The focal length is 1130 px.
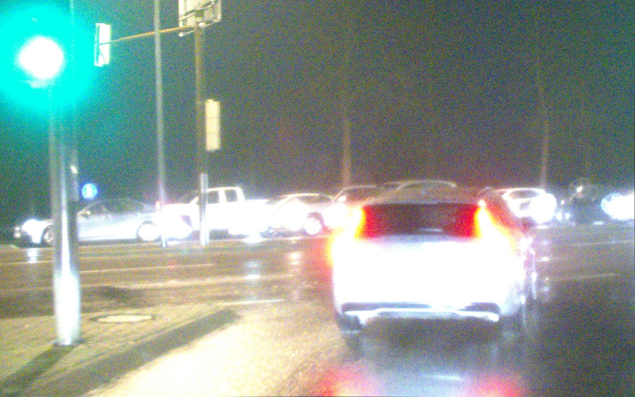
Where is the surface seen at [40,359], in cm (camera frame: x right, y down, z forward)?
(-224, 134, 925)

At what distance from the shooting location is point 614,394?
8286 millimetres

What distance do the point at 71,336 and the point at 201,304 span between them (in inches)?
193

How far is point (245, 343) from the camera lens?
10.9 meters

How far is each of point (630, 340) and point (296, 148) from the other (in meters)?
50.2

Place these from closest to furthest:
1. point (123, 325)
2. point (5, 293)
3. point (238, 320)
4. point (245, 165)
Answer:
point (123, 325), point (238, 320), point (5, 293), point (245, 165)

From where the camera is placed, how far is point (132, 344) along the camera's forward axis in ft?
32.9

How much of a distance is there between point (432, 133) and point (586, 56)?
10608 millimetres

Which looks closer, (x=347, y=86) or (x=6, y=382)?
(x=6, y=382)

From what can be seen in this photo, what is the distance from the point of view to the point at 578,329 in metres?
11.7

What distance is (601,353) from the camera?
10.2 metres

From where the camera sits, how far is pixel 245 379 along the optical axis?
912cm

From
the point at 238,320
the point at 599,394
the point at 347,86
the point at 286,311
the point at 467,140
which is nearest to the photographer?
the point at 599,394

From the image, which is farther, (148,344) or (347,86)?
(347,86)

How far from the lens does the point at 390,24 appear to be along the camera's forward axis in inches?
1829

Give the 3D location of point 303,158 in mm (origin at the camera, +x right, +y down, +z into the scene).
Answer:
(-613, -1834, 58637)

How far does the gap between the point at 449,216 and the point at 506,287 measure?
2.63 feet

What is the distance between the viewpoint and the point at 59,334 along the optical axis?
35.6 ft

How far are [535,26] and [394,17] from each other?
8.49 meters

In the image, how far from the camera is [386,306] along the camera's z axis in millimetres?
10024

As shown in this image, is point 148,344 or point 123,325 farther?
point 123,325

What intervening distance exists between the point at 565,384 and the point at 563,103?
1757 inches

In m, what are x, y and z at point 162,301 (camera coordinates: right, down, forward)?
(-2.02, 1.41, 15.01)
